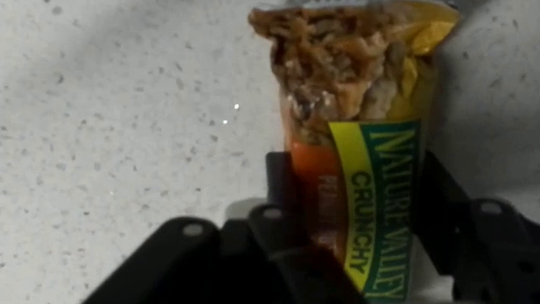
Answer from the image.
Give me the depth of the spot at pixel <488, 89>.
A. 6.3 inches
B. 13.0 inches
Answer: A
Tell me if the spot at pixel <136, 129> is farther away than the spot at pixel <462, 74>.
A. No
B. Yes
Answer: B
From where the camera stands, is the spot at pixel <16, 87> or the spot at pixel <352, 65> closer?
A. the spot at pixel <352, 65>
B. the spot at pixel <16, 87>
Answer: A
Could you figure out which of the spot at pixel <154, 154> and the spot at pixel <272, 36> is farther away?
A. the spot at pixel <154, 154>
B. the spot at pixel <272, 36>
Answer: A
